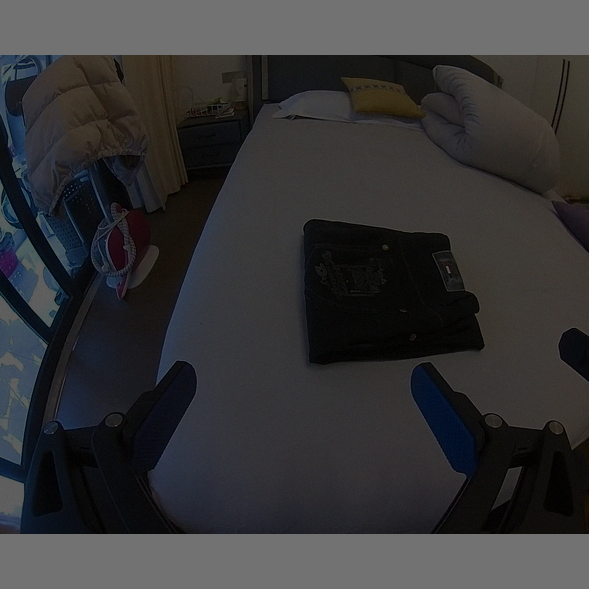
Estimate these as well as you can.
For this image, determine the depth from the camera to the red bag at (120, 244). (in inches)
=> Estimated at 38.9 inches.
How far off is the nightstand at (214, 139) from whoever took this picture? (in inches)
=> Approximately 58.3 inches.
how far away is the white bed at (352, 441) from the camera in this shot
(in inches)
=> I'd say 9.5 inches.
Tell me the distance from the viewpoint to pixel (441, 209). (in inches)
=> I'd say 21.3 inches.
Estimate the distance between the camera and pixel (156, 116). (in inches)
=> The camera is 44.6 inches from pixel (156, 116).
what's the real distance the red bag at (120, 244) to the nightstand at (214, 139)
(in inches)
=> Roughly 38.6 inches in a straight line.
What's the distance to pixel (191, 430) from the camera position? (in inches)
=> It's roughly 9.8 inches from the lens.
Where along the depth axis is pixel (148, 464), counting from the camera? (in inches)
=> I'd say 2.5 inches.
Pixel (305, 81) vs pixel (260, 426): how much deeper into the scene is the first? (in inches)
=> Something like 40.4 inches.
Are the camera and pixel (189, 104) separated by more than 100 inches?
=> nope
